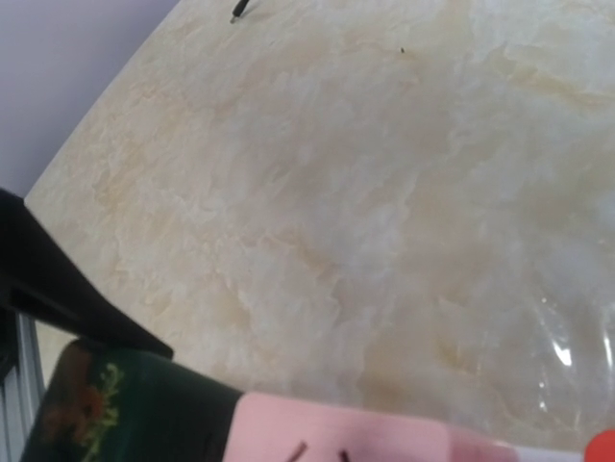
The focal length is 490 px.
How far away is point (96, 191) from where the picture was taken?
1.504 ft

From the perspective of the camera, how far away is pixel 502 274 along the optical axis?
7.42 inches

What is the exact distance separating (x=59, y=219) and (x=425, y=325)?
42.6cm

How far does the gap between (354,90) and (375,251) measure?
0.370ft

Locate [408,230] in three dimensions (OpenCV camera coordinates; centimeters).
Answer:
(4.9, 0.0, 22.5)

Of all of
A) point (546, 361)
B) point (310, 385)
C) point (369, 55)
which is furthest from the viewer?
point (369, 55)

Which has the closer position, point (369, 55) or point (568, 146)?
point (568, 146)

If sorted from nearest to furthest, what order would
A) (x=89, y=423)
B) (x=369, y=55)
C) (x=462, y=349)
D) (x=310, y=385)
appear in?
1. (x=89, y=423)
2. (x=462, y=349)
3. (x=310, y=385)
4. (x=369, y=55)

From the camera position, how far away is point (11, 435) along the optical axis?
36.3cm

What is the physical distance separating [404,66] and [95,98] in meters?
0.497

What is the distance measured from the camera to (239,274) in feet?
0.920

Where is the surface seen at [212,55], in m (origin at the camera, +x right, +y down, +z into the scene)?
(-0.083, -0.162, 0.435)

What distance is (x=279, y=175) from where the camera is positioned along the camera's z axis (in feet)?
0.981

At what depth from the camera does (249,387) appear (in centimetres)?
24.0

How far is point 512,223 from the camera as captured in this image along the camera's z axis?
195 millimetres

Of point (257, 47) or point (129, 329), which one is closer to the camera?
point (129, 329)

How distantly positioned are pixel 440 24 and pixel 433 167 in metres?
0.103

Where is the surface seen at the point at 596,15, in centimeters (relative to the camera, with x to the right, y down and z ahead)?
(14.6, -10.7, 21.0)

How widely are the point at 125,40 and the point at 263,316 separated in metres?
0.511

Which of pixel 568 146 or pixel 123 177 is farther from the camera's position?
pixel 123 177

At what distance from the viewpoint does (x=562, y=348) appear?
16.2 cm

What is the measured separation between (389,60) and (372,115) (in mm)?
43

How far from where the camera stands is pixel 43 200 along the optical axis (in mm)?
549
